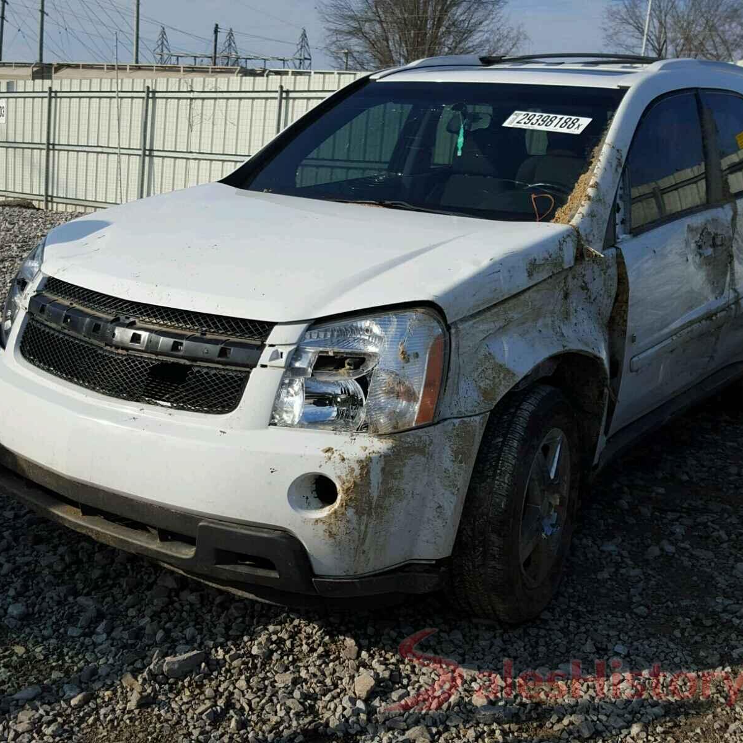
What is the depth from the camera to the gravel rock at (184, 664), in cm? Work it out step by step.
Opposite edges: (161, 669), (205, 657)
Real span parallel to the image plane ≈ 13.6 cm
Span in the image = √((205 - 161)² + (669 - 657)²) = 46 px
Focal length ≈ 950 px
Depth = focal length × real span / span in the image = 950 × 13.6 / 46 = 280.9 cm
